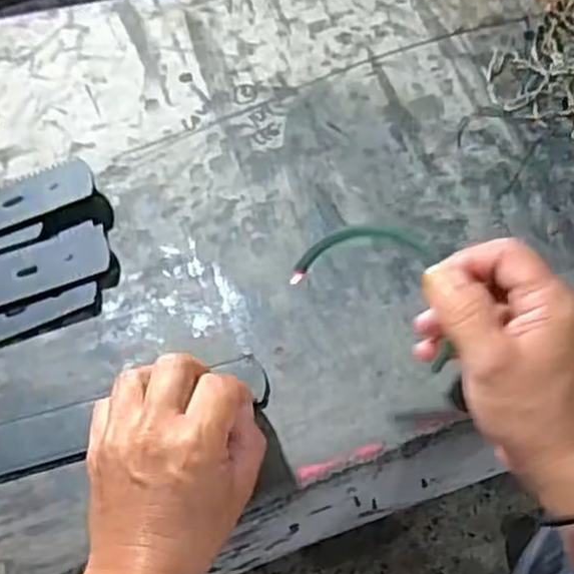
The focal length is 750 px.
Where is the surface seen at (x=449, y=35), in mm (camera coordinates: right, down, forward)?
(121, -179, 570)

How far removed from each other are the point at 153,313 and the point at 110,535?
0.156 metres

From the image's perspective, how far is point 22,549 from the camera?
0.422m

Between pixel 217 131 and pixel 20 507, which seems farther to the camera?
pixel 217 131

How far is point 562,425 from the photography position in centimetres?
33.0

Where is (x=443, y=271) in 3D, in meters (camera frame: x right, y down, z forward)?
(0.078, -0.007, 0.370)

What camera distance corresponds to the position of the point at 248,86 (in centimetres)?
57.2

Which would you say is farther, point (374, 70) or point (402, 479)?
point (374, 70)

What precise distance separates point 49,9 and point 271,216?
255 millimetres

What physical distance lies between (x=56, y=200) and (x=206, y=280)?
0.355 ft

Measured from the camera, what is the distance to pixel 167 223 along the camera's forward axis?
20.56 inches

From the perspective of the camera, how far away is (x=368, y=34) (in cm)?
57.9

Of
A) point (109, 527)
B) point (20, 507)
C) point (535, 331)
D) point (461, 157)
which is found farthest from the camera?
point (461, 157)

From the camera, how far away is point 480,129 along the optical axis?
522 millimetres

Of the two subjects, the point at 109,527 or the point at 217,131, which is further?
the point at 217,131

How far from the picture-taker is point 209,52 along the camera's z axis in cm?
59.2

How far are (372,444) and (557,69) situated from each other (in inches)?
11.81

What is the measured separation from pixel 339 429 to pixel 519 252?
149mm

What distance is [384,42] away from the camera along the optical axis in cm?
57.4

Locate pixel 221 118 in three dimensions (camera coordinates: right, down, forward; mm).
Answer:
(-41, -113, 561)

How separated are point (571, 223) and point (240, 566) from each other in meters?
0.302

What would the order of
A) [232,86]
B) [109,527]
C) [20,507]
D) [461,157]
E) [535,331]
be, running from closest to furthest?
[535,331] → [109,527] → [20,507] → [461,157] → [232,86]

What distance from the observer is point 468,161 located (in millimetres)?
509
